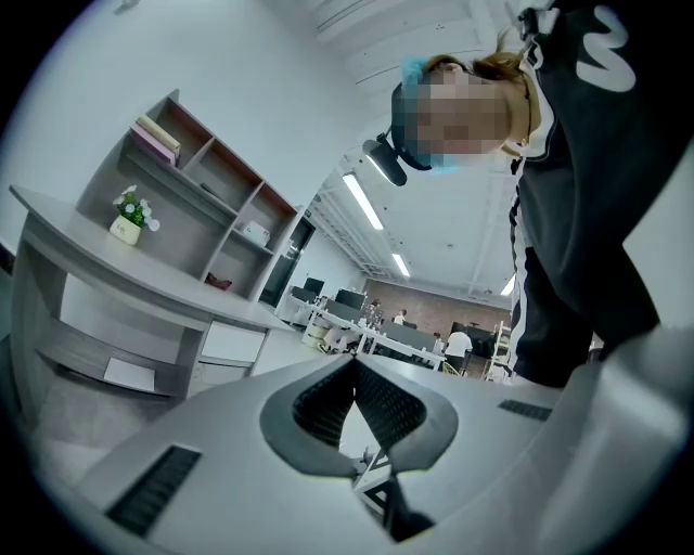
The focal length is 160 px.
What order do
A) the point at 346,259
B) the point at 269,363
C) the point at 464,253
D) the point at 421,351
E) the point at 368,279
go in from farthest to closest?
the point at 368,279, the point at 346,259, the point at 464,253, the point at 421,351, the point at 269,363

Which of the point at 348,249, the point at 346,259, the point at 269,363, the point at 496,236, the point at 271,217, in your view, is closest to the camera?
the point at 271,217

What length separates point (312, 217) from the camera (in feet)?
12.330

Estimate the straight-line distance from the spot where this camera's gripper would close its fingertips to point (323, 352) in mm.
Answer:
3200

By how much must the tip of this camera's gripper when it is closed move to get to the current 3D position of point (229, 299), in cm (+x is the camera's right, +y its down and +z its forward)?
(-49.6, 4.1, 46.0)

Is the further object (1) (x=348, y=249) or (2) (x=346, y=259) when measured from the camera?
(2) (x=346, y=259)

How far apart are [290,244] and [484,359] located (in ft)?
19.144

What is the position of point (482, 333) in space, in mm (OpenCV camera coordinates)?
(3443, 1488, 3452)

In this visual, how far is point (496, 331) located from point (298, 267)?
5547mm

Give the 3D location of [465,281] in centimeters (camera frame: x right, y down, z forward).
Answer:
(320.4, 13.3, 397.4)

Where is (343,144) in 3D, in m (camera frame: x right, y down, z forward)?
(-0.059, -1.130, 1.171)

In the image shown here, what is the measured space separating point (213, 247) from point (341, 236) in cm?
397.0

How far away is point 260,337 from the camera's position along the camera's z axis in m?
0.538

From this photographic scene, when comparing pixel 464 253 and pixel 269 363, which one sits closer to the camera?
pixel 269 363

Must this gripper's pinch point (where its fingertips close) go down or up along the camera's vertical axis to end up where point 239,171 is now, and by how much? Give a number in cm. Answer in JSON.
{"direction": "up", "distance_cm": 58.3}

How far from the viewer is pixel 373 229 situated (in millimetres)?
3651

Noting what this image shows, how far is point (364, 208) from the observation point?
2.465m

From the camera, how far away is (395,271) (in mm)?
4851

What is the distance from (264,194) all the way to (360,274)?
5.080 m

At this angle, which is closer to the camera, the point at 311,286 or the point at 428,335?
the point at 428,335

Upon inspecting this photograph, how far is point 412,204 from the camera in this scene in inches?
98.93

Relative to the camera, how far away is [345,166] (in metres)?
2.215

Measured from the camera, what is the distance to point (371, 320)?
2.821m

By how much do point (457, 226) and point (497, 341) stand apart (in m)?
3.144

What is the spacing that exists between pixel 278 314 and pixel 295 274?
43.46 inches

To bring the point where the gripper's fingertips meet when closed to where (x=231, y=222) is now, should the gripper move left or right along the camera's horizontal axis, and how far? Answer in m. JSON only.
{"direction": "left", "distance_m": 0.562}

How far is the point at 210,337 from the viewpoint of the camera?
0.395 metres
